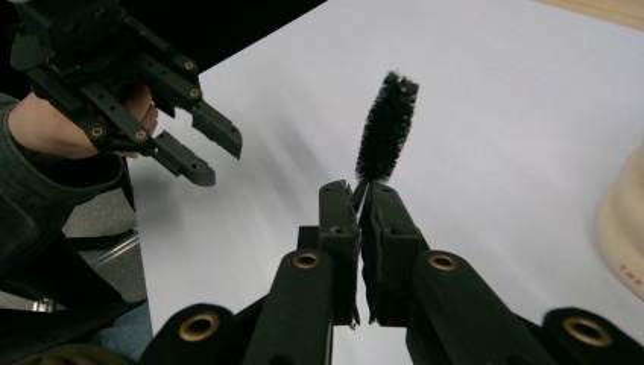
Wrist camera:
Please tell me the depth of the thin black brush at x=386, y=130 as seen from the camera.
~9.5 centimeters
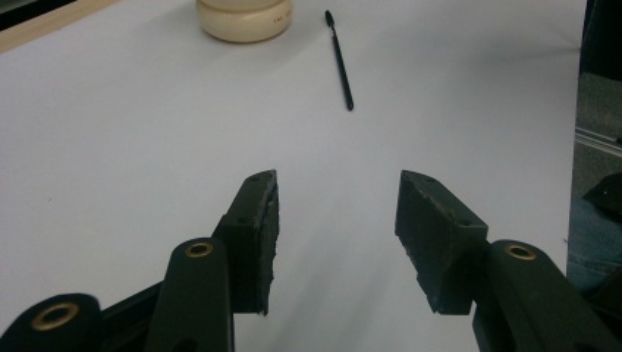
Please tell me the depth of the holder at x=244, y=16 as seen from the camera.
~30.7 centimeters
